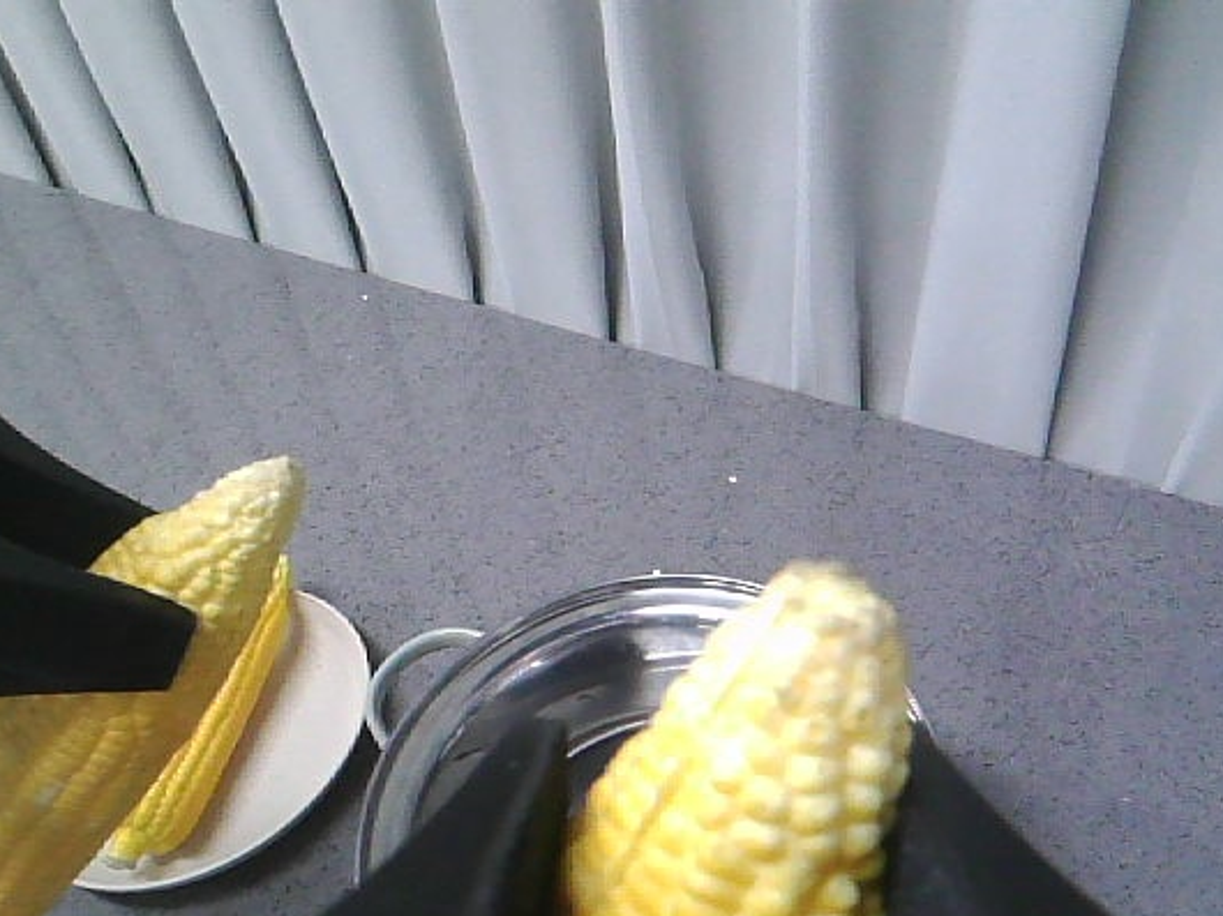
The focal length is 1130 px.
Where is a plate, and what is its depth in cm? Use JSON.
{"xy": [305, 725], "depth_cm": 64.5}
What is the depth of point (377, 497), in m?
0.78
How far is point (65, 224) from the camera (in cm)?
107.4
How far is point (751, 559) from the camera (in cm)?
71.9
